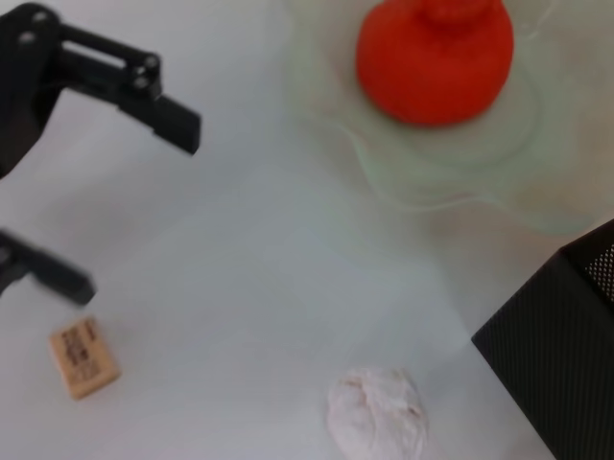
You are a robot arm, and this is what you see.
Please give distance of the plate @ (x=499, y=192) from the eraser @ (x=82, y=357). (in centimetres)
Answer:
About 23 cm.
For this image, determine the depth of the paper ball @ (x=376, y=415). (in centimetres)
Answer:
It's roughly 27 cm from the lens.
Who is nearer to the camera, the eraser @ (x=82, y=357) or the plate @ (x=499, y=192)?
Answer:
I'd say the eraser.
